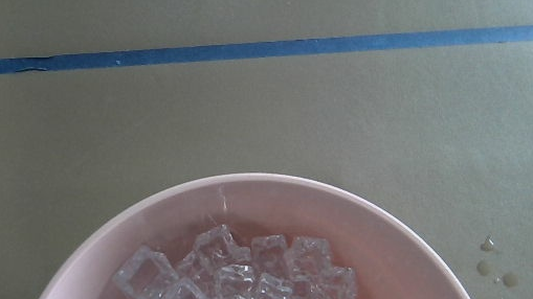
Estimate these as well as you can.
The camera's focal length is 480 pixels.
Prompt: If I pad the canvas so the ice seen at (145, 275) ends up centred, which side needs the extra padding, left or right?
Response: left

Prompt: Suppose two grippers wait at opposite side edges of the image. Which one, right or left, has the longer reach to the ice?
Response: right

